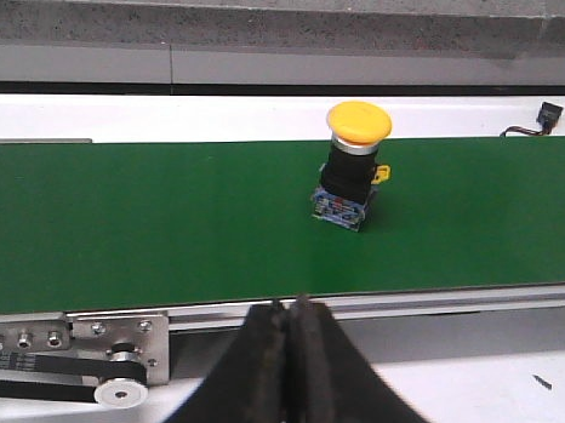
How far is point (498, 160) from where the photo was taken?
1.456 ft

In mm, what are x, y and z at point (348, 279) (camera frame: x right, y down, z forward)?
(39, 40, 347)

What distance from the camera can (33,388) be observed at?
318mm

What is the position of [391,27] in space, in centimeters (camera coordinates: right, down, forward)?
(10.6, -17.9, 57.7)

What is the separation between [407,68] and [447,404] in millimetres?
375

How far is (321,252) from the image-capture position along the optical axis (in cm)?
36.0

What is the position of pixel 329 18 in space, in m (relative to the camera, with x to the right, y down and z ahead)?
(0.044, -0.183, 0.563)

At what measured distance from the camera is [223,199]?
0.389m

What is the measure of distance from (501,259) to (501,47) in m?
0.324

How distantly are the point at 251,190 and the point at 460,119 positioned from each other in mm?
311

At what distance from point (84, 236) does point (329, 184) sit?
14.9cm

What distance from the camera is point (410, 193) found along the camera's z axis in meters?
0.409

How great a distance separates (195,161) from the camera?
41.6cm

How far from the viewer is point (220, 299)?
32.8 cm

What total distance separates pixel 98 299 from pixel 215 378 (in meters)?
0.253

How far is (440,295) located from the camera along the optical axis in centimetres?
35.0

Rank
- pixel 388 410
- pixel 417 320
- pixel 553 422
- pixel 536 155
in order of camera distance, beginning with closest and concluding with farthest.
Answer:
pixel 388 410, pixel 553 422, pixel 417 320, pixel 536 155

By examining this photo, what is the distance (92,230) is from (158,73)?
280 mm

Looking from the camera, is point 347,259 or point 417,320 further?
point 417,320

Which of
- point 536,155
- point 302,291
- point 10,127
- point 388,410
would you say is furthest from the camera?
point 10,127

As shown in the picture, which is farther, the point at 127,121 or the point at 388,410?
the point at 127,121

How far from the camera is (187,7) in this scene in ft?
1.768

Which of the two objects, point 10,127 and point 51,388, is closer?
point 51,388
